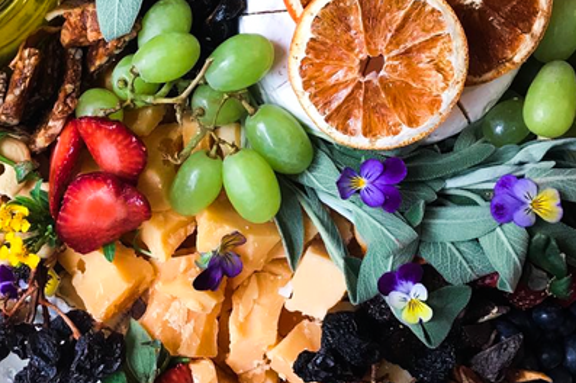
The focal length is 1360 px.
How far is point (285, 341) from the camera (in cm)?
51.7
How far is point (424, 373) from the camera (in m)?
0.51
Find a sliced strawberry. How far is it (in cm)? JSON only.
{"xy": [64, 163], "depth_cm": 50.9}
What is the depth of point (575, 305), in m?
0.52
